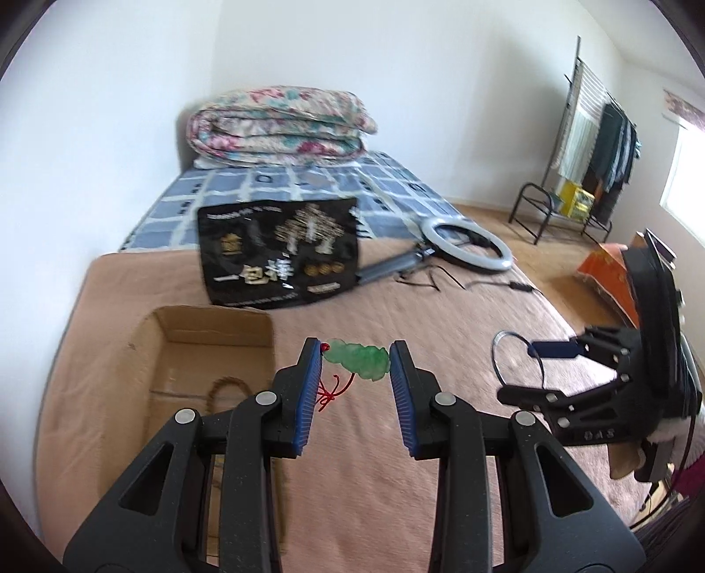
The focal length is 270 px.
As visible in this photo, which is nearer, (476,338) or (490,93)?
(476,338)

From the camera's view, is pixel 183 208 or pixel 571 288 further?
pixel 571 288

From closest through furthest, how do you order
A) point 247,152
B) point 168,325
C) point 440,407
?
point 440,407 → point 168,325 → point 247,152

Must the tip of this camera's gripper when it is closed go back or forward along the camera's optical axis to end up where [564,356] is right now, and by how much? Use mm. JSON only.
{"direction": "forward", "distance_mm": 58}

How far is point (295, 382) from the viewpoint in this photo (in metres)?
0.083

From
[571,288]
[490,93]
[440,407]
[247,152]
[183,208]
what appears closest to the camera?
[440,407]

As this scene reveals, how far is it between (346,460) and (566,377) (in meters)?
0.400

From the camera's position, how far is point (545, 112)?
149.2 cm

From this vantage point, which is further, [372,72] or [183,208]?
[372,72]

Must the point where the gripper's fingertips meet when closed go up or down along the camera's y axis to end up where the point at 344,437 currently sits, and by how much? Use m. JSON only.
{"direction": "down", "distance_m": 0.136}

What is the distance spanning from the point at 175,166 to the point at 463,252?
0.990 meters

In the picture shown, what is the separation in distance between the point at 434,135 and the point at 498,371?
5.290 ft

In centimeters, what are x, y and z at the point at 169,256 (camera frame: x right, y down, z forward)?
(-34.5, -3.9, 42.5)

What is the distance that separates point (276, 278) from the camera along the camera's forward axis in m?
0.372

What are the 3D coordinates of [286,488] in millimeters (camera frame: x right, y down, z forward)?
(-64, 203, 197)

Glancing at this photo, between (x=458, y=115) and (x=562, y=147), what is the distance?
0.807 meters

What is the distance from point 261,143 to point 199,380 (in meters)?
0.901

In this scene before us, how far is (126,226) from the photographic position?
1.594 feet

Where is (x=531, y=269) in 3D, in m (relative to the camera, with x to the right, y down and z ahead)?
(1.024, -0.044, 1.318)

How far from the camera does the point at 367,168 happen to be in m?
1.129

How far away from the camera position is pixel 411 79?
1.263m

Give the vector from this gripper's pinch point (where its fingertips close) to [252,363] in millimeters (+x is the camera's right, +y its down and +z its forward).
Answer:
(-122, 70, 172)

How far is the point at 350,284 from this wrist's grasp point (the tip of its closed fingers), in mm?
308

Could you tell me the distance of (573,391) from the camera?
12.59 inches

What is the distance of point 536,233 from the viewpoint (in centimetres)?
174.9

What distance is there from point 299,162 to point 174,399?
96.5cm

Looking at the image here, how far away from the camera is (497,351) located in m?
0.381
